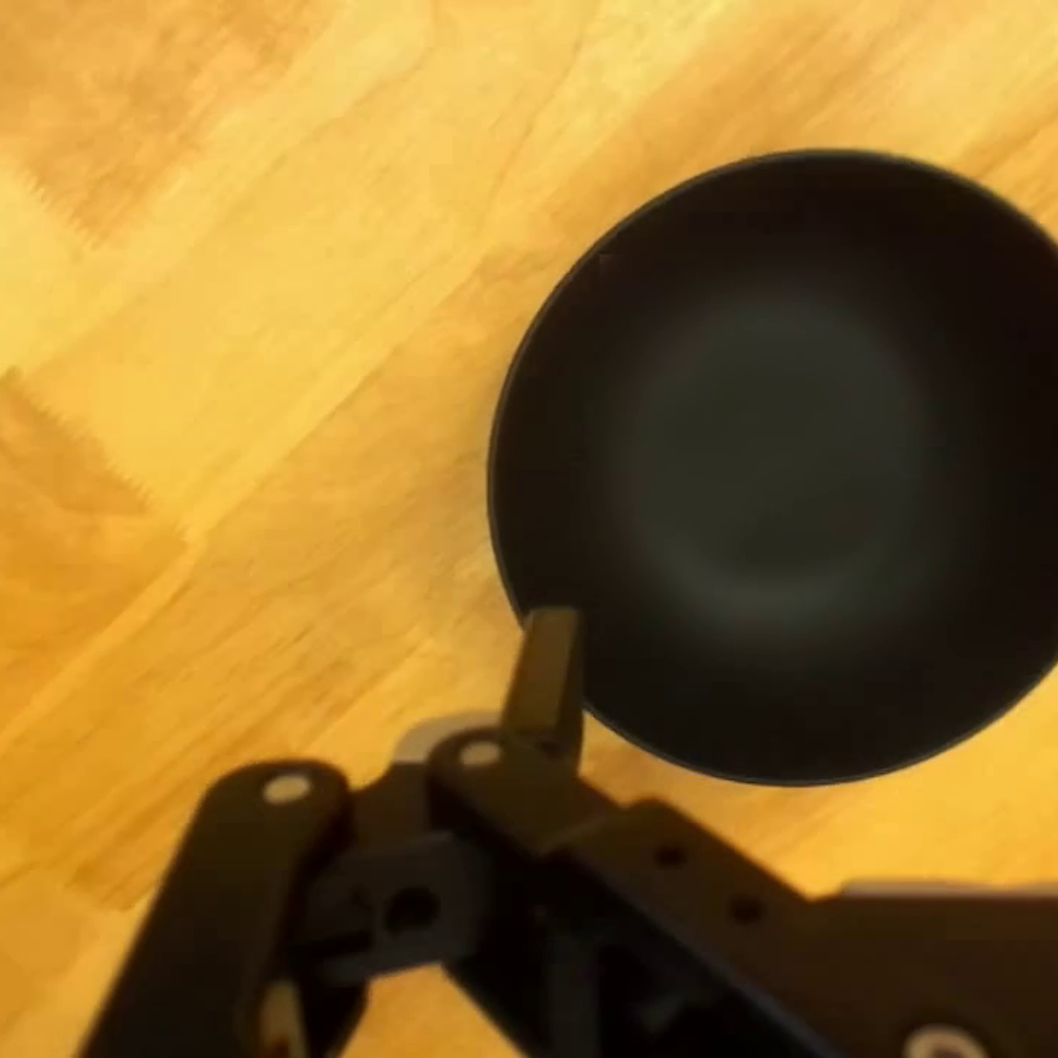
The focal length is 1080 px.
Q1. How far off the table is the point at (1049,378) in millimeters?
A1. ~35 millimeters.

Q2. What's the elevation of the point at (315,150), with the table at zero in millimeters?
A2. ~0 millimeters.

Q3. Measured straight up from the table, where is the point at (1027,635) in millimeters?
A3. ~48 millimeters.

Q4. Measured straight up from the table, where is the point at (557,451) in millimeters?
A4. ~26 millimeters.

